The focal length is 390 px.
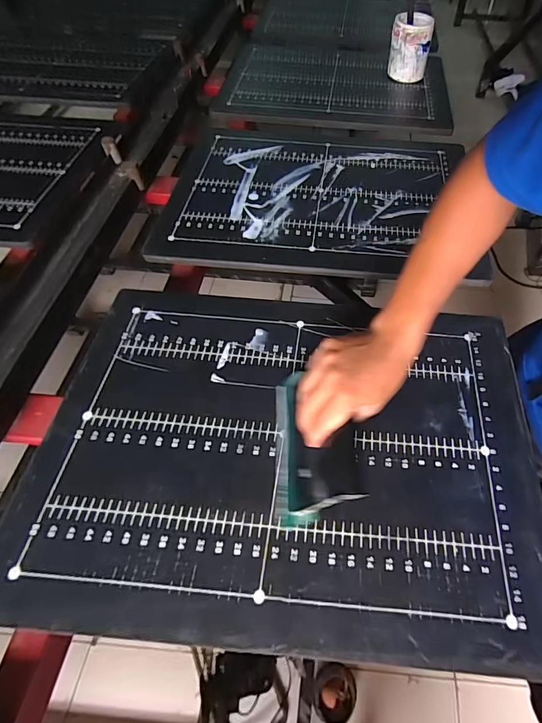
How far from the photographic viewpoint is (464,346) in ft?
1.771

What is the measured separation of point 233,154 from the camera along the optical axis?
803 millimetres

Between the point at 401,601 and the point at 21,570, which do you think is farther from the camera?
the point at 21,570

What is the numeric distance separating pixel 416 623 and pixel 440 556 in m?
0.063

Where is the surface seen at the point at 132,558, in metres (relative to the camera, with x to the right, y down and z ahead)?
(-0.133, 0.189, 0.489)

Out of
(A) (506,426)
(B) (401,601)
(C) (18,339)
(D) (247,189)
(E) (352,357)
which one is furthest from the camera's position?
(D) (247,189)

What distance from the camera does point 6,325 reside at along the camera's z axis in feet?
2.128

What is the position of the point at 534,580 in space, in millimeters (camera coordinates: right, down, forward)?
(282, 220, 427)

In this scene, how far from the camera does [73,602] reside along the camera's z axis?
0.481 metres

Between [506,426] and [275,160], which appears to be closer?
[506,426]

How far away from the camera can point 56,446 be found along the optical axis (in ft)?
1.824

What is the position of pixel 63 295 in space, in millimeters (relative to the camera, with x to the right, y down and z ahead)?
(-309, -118, 649)

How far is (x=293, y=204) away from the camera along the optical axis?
71.8 cm

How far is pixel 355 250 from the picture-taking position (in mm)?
651

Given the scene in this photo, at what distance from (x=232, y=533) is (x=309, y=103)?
0.959 metres

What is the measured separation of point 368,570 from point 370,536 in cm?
3.0

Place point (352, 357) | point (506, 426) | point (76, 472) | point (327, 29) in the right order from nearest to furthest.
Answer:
point (352, 357) → point (506, 426) → point (76, 472) → point (327, 29)

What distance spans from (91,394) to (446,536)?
470 millimetres

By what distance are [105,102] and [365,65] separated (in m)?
0.730

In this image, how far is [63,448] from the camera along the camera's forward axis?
55.5 cm

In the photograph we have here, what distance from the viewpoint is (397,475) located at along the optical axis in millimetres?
484

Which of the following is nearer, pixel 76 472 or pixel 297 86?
pixel 76 472
